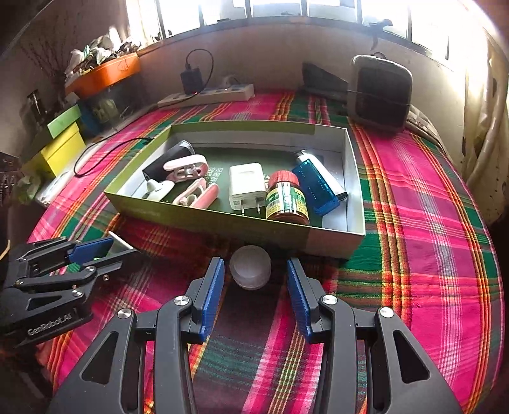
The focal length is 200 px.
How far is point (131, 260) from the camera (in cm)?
12.5
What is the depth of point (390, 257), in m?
0.129
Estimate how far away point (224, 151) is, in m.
0.242
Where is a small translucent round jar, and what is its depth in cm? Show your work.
Pixel: (250, 267)
Edges: (250, 245), (250, 290)
Span in the image = 290 − 245 = 45 px
Real span ≈ 3.0 cm
Distance = focal length × real span / span in the image = 200 × 3.0 / 45 = 13.3 cm
